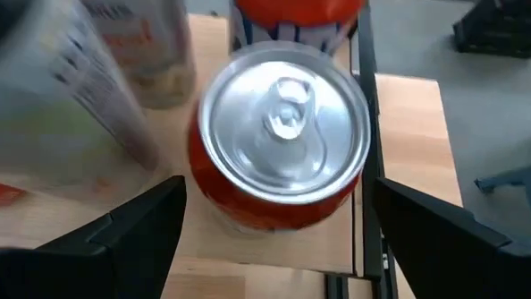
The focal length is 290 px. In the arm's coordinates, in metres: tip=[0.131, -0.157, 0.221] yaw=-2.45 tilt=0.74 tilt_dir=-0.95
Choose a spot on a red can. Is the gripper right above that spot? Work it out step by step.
Red can: pixel (280, 138)
Spot straight below the gripper: (287, 187)
Gap right in the image ≈ -0.005 m
Gap up in the image ≈ 0.011 m
Image right, in the arm's axes = (cos(yaw), sin(yaw)) = (cos(-2.45), sin(-2.45)) = (-0.770, -0.638)
Image up, in the arm's axes = (-sin(yaw), cos(yaw)) = (0.638, -0.770)
Move = gap right × image right + gap up × image up = -0.005 × (-0.770, -0.638) + 0.011 × (0.638, -0.770) = (0.011, -0.005) m
Target = tip + move = (0.131, -0.157) + (0.011, -0.005) = (0.142, -0.162) m
Distance to move = √(0.011² + (-0.005)²) = 0.012 m
Lined up (within 0.02 m)? 0.012 < 0.02, so yes
